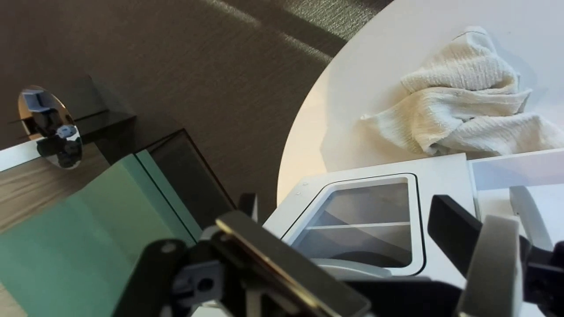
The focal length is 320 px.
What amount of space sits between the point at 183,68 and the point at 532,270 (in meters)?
1.65

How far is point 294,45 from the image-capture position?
1290 mm

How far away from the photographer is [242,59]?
141.5 centimetres

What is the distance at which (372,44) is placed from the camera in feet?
1.60

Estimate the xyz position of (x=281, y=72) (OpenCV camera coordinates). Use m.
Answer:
(-0.008, -0.365, 1.357)

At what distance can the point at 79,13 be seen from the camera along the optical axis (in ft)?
5.65

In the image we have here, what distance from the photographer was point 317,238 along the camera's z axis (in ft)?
1.30

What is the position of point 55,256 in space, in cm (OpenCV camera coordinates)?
(-106.3, 45.5, 151.3)

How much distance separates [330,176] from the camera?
517mm

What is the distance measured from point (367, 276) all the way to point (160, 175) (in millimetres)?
1419

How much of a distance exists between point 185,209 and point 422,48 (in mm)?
1337

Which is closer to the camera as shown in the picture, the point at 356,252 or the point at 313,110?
the point at 356,252

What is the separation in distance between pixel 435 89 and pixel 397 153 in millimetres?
125

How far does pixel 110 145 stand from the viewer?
204.8 cm

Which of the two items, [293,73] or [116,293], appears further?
[116,293]

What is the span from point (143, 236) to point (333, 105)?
4.341 ft

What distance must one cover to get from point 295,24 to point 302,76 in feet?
0.65

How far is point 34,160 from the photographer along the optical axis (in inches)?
71.76

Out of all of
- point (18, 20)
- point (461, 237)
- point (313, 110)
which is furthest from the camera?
point (18, 20)

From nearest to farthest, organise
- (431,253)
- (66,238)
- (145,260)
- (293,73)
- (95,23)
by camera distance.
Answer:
(145,260)
(431,253)
(293,73)
(66,238)
(95,23)

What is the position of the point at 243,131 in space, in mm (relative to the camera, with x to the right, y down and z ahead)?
(-191, -138, 1566)

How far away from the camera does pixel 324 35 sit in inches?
48.13

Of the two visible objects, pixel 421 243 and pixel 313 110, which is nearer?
pixel 421 243
